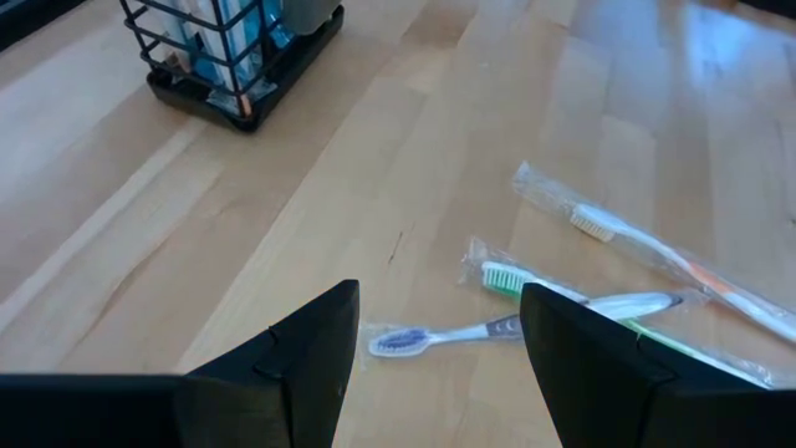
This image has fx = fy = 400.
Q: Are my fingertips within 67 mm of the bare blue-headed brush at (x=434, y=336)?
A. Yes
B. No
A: B
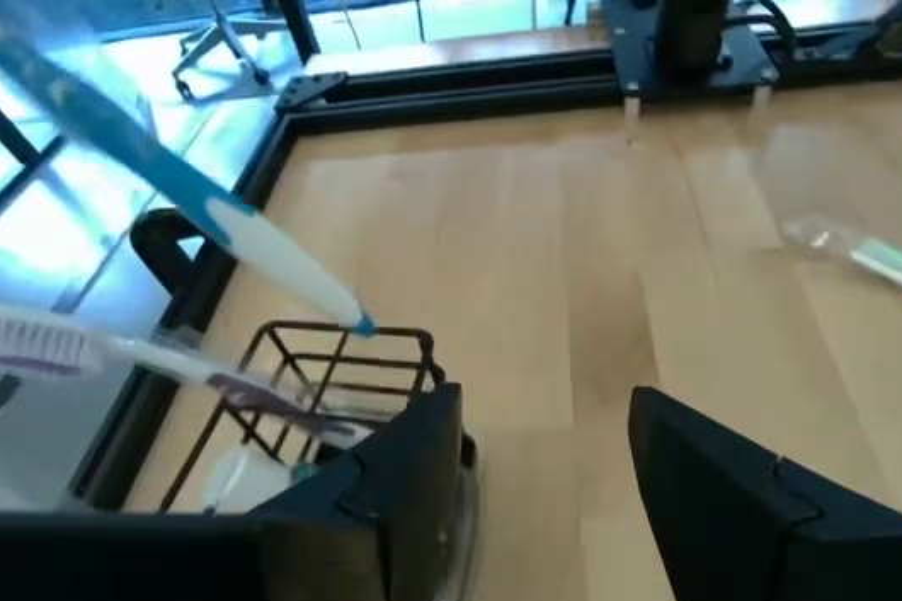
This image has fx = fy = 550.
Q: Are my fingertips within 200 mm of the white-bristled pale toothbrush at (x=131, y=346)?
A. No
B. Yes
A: B
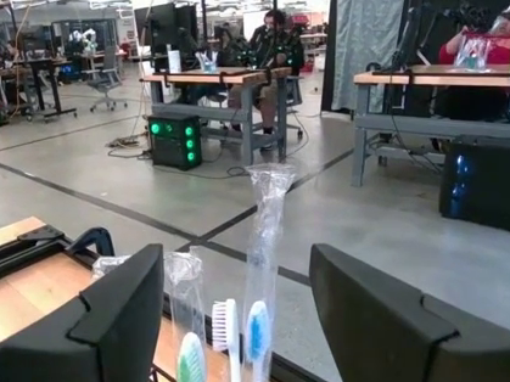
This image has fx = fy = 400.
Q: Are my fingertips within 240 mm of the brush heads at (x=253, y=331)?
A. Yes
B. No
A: A
